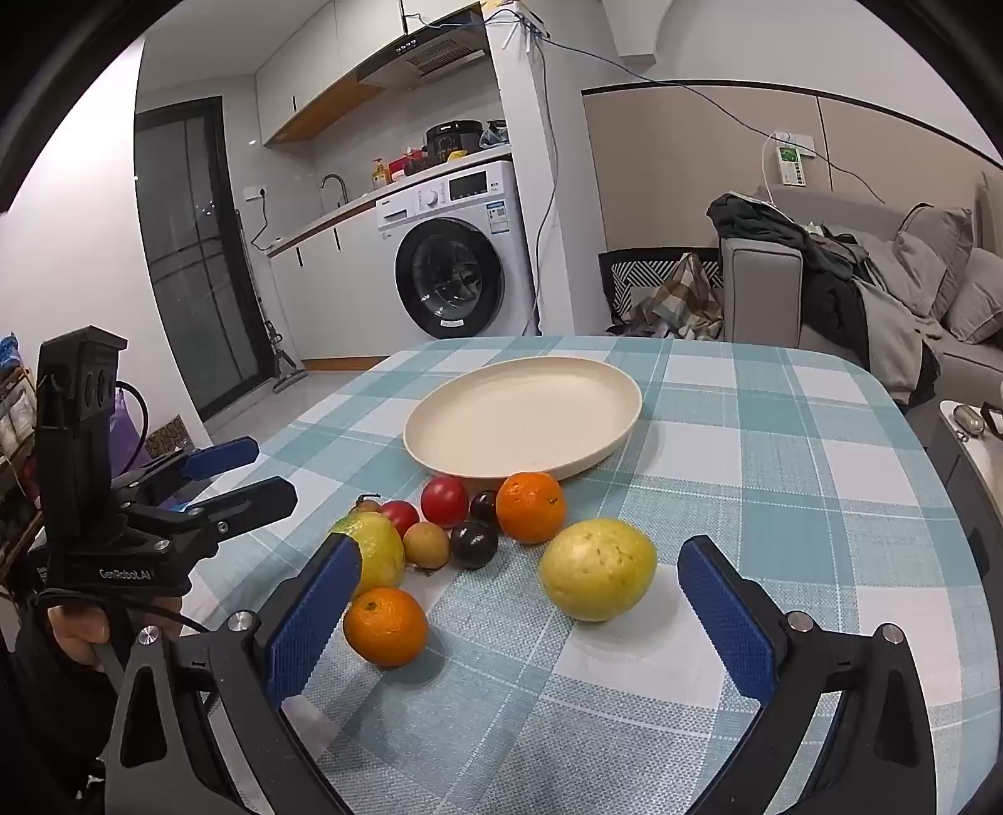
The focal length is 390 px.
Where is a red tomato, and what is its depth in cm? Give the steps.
Location: (444, 496)
Edges: (420, 501), (468, 501)
Apparent span = 468 - 420 = 48 px
Physical span ≈ 3.0 cm
Depth = focal length × physical span / apparent span = 390 × 3.0 / 48 = 24.4 cm
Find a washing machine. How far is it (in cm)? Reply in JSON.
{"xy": [451, 233], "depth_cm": 119.2}
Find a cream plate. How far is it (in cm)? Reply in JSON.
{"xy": [538, 414], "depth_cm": 33.8}
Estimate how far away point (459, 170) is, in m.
1.113
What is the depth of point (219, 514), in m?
0.120
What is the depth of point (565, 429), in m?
0.312
